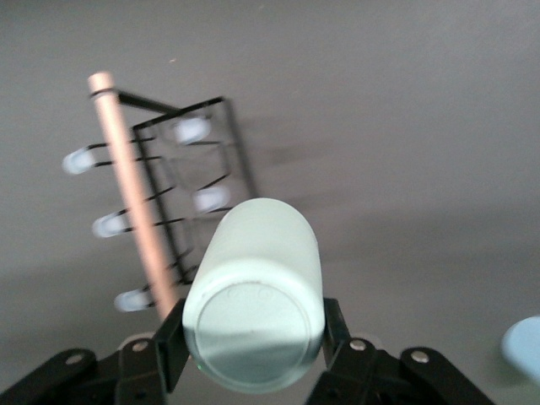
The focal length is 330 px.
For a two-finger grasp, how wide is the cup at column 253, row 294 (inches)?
Looks like 2.1 inches.
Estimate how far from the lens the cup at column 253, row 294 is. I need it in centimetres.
12.0 centimetres.
